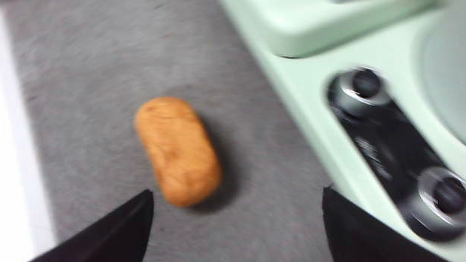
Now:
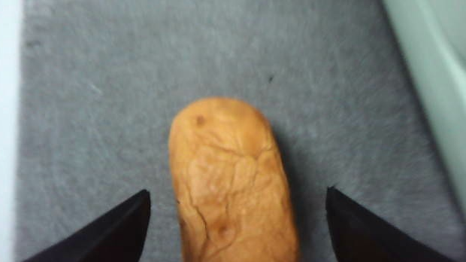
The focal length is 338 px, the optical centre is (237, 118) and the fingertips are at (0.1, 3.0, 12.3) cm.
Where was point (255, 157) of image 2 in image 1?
[182, 117]
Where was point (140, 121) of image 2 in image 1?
[115, 127]
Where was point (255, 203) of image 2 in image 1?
[186, 137]
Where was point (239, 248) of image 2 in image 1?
[183, 159]
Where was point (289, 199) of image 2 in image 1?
[205, 133]
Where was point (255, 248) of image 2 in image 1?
[191, 157]
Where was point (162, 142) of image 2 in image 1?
[132, 136]
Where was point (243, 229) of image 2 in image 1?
[183, 150]
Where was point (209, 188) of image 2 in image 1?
[162, 136]
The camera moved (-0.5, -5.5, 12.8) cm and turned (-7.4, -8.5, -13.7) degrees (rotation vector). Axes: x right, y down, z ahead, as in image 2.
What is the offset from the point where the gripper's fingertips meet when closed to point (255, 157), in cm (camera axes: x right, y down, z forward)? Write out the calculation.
Match in image 1: (182, 117)
Lens distortion: small
Corrected for the turn = (182, 117) rotated by (7.4, 8.5, 13.7) degrees = (239, 67)
Disparity in y = 67 − 157 = -90 px
Pixels from centre = 67 − 118 = -51 px
Depth = (focal length × move down − pixels from centre × move ahead) ÷ disparity = (338 × (-5.5) − (-51) × 12.8) ÷ (-90) = (-1859 − (-652.8)) ÷ (-90) = -1206.2 ÷ (-90) = 13.4 cm
Right of the camera = (x − centre x) × depth ÷ focal length = (255 − 237) × 13.4 ÷ 338 = 0.7 cm
Down from the camera = (y − centre y) × depth ÷ focal length = (157 − 118) × 13.4 ÷ 338 = 1.5 cm
From the fingertips = (right, down, depth) − fingertips = (0.7, 1.5, 13.4) − (0.1, 3.0, 12.3) = (0.6, -1.5, 1.1) cm
Is that point where the fingertips would close? no
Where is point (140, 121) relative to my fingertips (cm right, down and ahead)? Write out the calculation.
Match in image 1: (115, 127)
Lens distortion: small
Corrected for the turn = (115, 127) rotated by (7.4, 8.5, 13.7) degrees = (174, 62)
Disparity in y = 62 − 121 = -59 px
Pixels from centre = 62 − 118 = -56 px
Depth = (focal length × move down − pixels from centre × move ahead) ÷ disparity = (338 × (-5.5) − (-56) × 12.8) ÷ (-59) = (-1859 − (-716.8)) ÷ (-59) = -1142.2 ÷ (-59) = 19.4 cm
Right of the camera = (x − centre x) × depth ÷ focal length = (140 − 237) × 19.4 ÷ 338 = -5.6 cm
Down from the camera = (y − centre y) × depth ÷ focal length = (121 − 118) × 19.4 ÷ 338 = 0.2 cm
From the fingertips = (right, down, depth) − fingertips = (-5.6, 0.2, 19.4) − (0.1, 3.0, 12.3) = (-5.7, -2.8, 7.1) cm
Is that point where the fingertips would close? no
